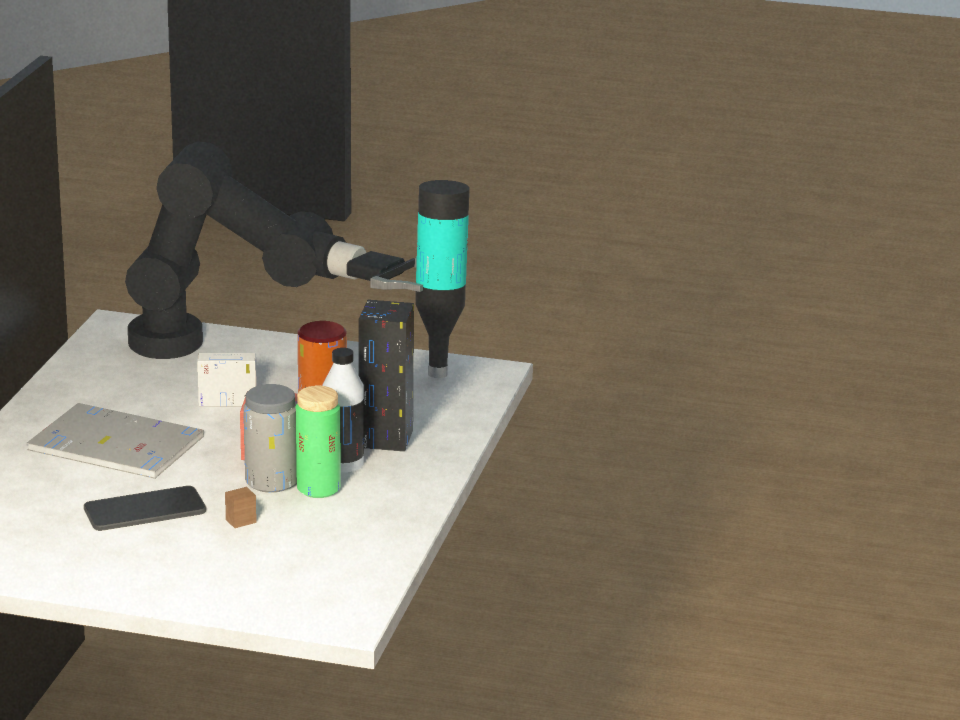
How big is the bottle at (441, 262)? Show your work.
True size ~ 30.8 cm
Endpoints: (437, 377), (444, 180)
Size in pixels = sqrt((444 - 437)**2 + (377 - 180)**2) = 197 px
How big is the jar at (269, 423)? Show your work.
True size ~ 15.2 cm
Endpoints: (269, 384), (270, 492)
Size in pixels = sqrt((270 - 269)**2 + (492 - 384)**2) = 108 px
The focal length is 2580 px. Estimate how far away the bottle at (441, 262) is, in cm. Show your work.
Distance from the camera = focal length * true size / size in pixels = 2580 * 30.8 / 197 = 403.4 cm
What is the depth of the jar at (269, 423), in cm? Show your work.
Distance from the camera = focal length * true size / size in pixels = 2580 * 15.2 / 108 = 363.1 cm
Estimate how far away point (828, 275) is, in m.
5.999
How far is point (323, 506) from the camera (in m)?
3.603
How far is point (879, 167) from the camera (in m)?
6.640
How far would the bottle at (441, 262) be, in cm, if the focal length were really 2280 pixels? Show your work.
Distance from the camera = focal length * true size / size in pixels = 2280 * 30.8 / 197 = 356.5 cm
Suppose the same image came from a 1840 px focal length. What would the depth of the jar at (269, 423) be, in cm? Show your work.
Distance from the camera = focal length * true size / size in pixels = 1840 * 15.2 / 108 = 259.0 cm
